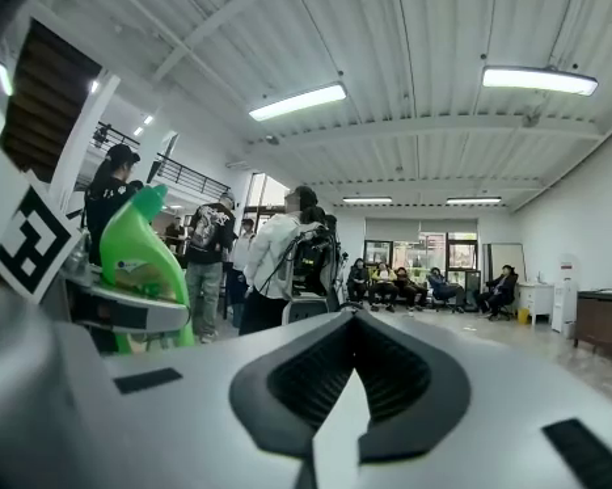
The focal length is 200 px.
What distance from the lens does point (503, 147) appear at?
6.022 ft

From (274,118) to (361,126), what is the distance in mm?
1338

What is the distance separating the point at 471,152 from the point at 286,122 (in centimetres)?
305.9

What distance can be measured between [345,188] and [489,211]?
4.00 metres

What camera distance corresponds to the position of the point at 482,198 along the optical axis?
120.09 inches

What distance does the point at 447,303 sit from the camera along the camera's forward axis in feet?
14.51

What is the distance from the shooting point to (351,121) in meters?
2.42

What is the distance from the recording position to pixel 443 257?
4470mm

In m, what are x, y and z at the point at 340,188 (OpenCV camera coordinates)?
(0.822, -1.401, 4.734)

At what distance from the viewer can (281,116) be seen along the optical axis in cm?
262.9

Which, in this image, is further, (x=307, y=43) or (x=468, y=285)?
(x=468, y=285)

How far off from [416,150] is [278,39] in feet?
8.35

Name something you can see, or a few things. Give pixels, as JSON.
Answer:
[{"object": "green bottle", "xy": [136, 257]}]

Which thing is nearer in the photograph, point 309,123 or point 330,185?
point 309,123

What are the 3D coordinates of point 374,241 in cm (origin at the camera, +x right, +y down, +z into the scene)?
(189.5, -4.8, 533.1)

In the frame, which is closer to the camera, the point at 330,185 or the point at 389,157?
the point at 389,157

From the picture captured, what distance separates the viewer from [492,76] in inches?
31.93

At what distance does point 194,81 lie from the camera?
2110 mm
